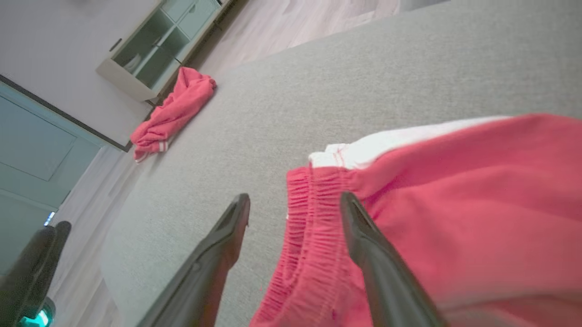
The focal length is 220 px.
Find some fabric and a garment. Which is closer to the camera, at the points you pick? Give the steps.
Fabric: at (184, 101), depth: about 40.6 cm
Garment: at (469, 195), depth: about 8.3 cm
Depths: 8.3 < 40.6
Answer: garment
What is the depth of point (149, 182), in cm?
39.8
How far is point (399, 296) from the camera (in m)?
0.06
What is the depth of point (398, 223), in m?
0.10
